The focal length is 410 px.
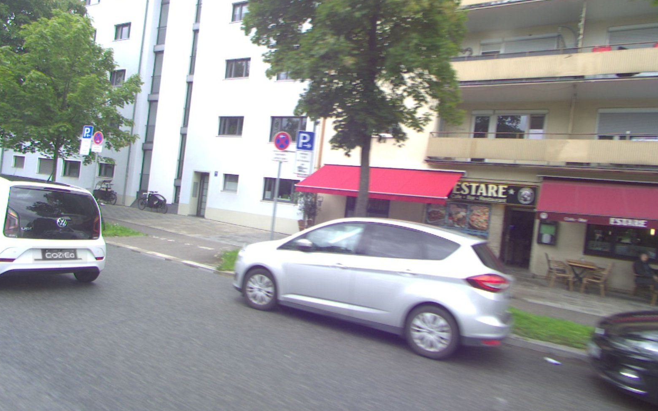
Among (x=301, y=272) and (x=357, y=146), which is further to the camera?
(x=357, y=146)

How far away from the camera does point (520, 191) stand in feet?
47.7

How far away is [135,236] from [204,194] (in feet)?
30.6

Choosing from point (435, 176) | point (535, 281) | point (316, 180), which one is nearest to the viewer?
point (535, 281)

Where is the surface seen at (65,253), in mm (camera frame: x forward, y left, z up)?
(5339, 3459, -607)

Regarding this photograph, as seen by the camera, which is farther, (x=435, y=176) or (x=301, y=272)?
(x=435, y=176)

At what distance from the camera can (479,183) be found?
49.9 ft

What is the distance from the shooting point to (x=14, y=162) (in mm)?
31540

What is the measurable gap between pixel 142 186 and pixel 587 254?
910 inches

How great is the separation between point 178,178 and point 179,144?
1.85m

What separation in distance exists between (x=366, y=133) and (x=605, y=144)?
9.24 metres

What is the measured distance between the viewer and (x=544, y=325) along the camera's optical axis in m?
6.87

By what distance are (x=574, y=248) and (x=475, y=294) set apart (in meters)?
10.7

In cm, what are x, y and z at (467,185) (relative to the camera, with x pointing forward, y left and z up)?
(1536, -508, 71)

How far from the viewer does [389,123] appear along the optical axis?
29.4 ft

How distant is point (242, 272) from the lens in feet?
21.2

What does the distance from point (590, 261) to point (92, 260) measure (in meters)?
14.0

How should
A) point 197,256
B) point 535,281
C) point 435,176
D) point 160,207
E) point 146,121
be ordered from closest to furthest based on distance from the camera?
1. point 197,256
2. point 535,281
3. point 435,176
4. point 160,207
5. point 146,121

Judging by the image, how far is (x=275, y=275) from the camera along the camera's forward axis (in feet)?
20.2

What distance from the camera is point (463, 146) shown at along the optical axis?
15158mm

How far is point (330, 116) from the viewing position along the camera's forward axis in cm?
922

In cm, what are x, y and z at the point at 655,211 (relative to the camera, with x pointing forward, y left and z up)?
(1116, -862, -16)

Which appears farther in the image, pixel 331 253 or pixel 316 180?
pixel 316 180
